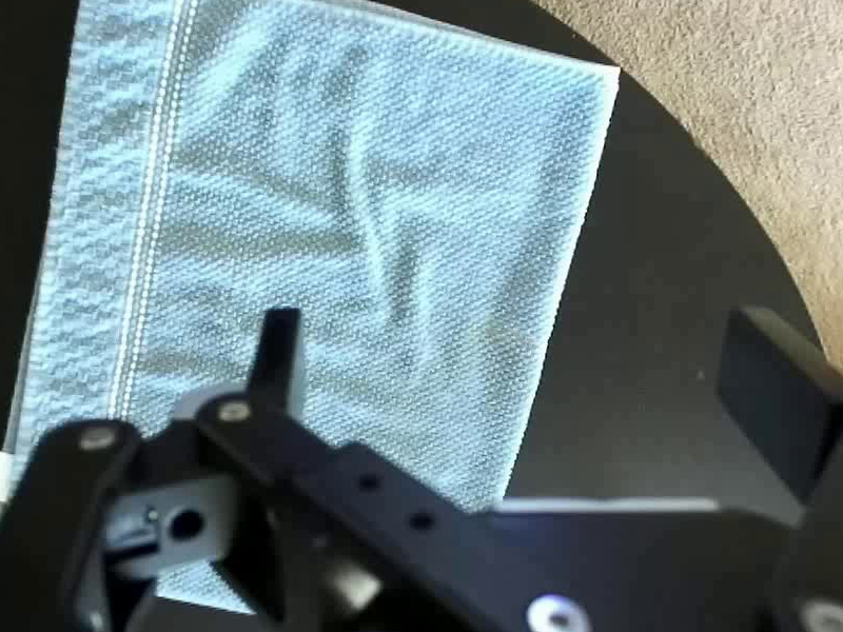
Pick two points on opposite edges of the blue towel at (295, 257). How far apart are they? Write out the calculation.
Real size ≈ 33.8 cm
Edges: (50, 206), (555, 313)
Apparent size = √((555 - 50)² + (313 - 206)²) = 516 px
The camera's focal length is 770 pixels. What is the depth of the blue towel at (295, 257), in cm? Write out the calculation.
Depth = focal length · real size / apparent size = 770 · 33.8 / 516 = 50.4 cm
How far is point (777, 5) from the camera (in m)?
1.230
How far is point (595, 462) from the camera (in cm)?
55.5
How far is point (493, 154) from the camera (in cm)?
50.4
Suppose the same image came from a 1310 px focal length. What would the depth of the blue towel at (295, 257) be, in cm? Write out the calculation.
Depth = focal length · real size / apparent size = 1310 · 33.8 / 516 = 85.8 cm
